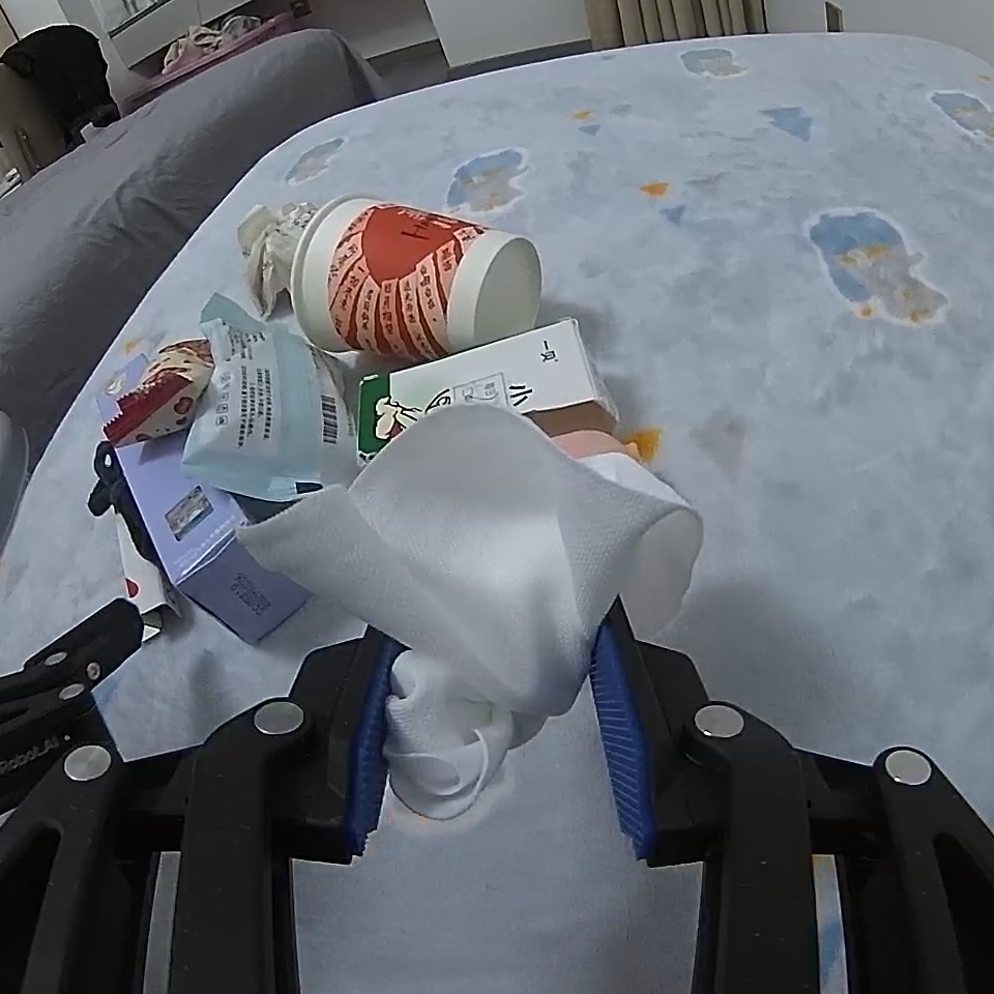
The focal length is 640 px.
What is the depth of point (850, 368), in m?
0.203
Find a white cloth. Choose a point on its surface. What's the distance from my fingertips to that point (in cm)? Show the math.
Where the fingertips would meet: pixel (501, 630), depth ≈ 12.9 cm
White cloth: pixel (484, 549), depth ≈ 11.0 cm
Ahead = object depth − fingertip depth = 11.0 − 12.9 = -1.9 cm
Right of the fingertips ≈ -0.3 cm
Down from the fingertips ≈ -2.0 cm
Straight-line distance = √(ahead² + right² + down²) = √((-1.9)² + (-0.3)² + (-2.0)²) = 2.8 cm
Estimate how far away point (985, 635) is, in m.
0.133
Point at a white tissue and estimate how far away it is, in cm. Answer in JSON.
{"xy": [271, 235], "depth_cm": 30.6}
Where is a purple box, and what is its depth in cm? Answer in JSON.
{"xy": [191, 521], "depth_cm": 18.4}
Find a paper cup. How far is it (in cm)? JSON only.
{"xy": [398, 282], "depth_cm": 22.3}
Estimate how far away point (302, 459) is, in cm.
20.6
